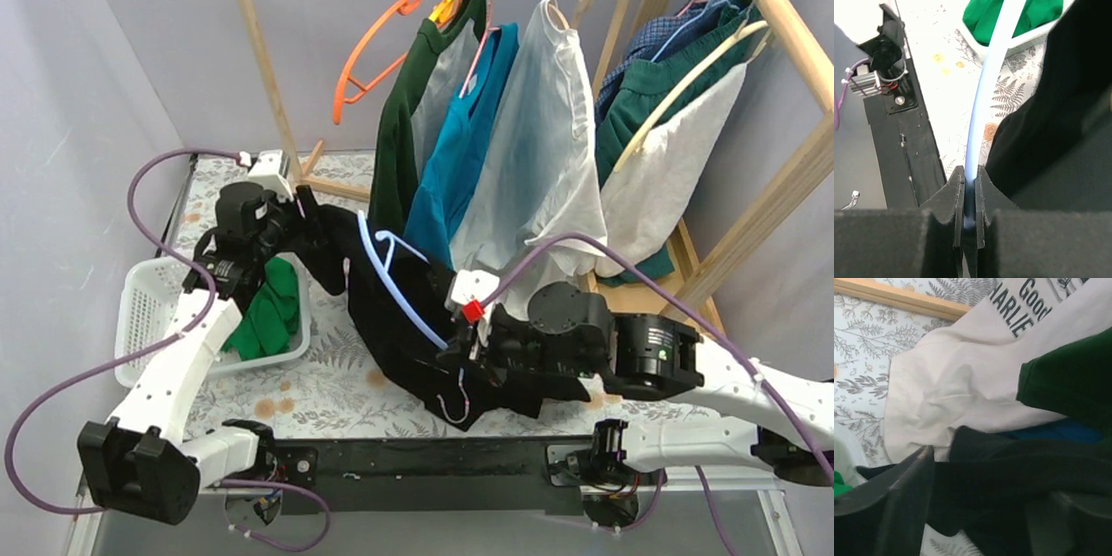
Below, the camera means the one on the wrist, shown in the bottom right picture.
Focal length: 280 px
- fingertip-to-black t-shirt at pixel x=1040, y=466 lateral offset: 27 millimetres to the right
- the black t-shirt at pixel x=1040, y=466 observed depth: 111 millimetres
